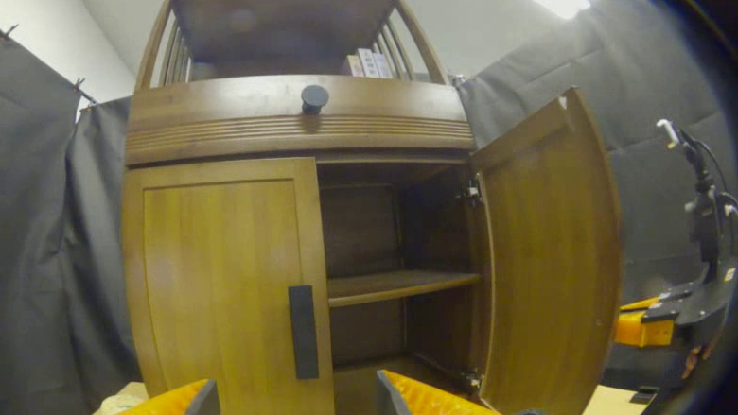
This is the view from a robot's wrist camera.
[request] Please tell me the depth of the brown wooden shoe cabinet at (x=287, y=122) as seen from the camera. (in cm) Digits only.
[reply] 16.4
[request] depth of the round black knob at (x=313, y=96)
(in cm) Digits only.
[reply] 15.8
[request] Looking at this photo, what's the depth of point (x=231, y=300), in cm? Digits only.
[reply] 13.9
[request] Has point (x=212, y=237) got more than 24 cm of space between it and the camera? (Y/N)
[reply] N.
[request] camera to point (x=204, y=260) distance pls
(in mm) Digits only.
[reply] 137
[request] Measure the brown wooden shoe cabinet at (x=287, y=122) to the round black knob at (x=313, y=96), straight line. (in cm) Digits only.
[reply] 2.3
